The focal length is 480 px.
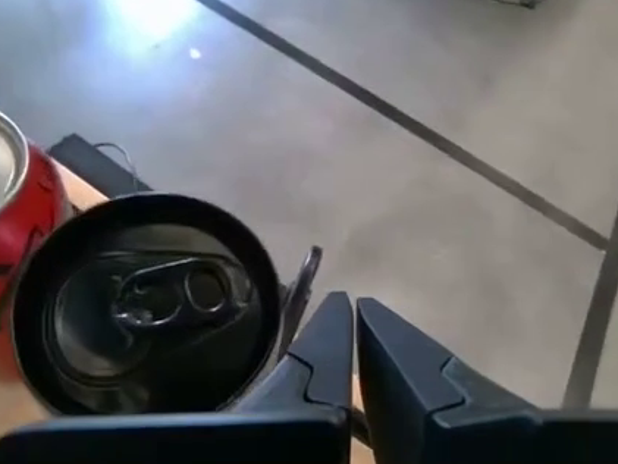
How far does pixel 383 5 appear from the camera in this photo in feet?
7.25

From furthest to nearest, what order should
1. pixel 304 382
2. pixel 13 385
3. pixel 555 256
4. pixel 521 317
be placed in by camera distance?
pixel 555 256 > pixel 521 317 > pixel 13 385 > pixel 304 382

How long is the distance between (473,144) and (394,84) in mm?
396

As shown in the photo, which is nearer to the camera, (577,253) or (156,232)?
(156,232)

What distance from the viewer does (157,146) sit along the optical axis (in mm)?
1482

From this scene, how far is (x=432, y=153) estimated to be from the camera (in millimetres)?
1738

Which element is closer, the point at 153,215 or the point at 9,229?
the point at 153,215

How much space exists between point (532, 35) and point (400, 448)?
2.75m

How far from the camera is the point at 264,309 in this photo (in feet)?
0.35

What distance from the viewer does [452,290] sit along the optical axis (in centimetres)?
142.3

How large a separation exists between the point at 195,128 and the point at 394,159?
68.2 centimetres

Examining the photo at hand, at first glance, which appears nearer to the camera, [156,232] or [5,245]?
[156,232]

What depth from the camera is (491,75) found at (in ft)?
6.90

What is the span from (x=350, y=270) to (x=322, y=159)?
16.73 inches

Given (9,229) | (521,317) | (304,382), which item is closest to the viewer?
(304,382)

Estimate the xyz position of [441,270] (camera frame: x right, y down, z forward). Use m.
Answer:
(0.406, 0.119, 1.452)

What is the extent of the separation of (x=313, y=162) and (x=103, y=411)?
151.3 centimetres

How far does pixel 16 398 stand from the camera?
227 mm

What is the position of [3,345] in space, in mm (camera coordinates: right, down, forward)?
(-118, 44, 184)

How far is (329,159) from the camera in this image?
5.263 ft

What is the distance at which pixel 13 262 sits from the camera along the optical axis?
0.15m

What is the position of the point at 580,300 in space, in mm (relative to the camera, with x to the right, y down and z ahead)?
(882, 222, 1519)

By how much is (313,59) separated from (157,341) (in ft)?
6.26
